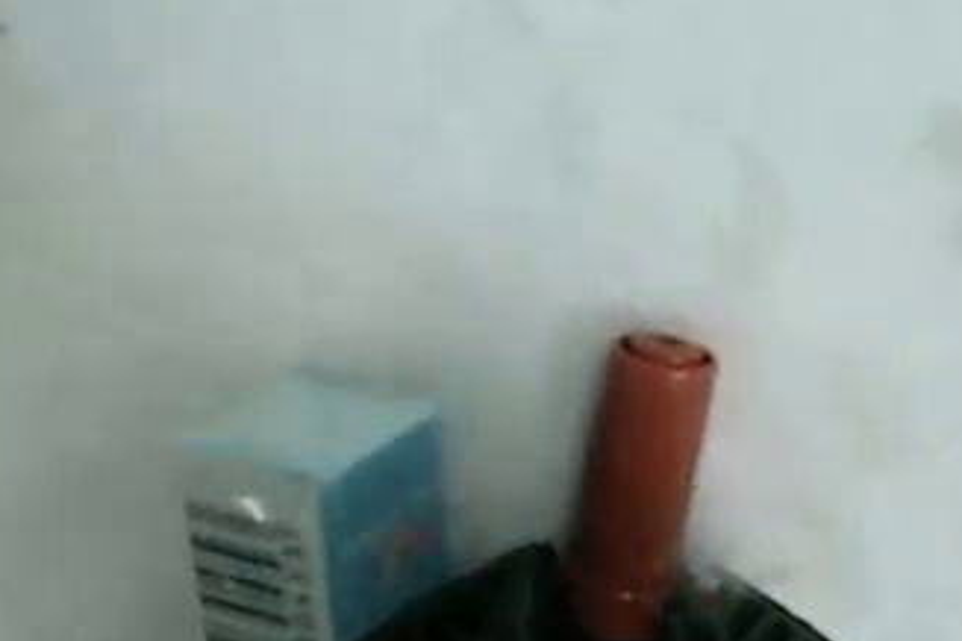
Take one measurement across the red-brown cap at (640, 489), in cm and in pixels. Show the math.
Physical size ~ 1.1 cm
Edge pixels: (582, 478), (689, 499)
Size in the image = sqrt((689 - 582)**2 + (499 - 478)**2) = 109 px
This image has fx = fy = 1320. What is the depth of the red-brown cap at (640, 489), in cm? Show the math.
Distance from the camera = focal length * physical size / size in the image = 1320 * 1.1 / 109 = 13.3 cm
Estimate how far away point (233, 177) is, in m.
0.133
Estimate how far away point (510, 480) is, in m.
0.144
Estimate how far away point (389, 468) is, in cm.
13.2
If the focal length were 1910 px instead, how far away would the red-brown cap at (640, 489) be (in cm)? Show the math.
Distance from the camera = focal length * physical size / size in the image = 1910 * 1.1 / 109 = 19.3 cm
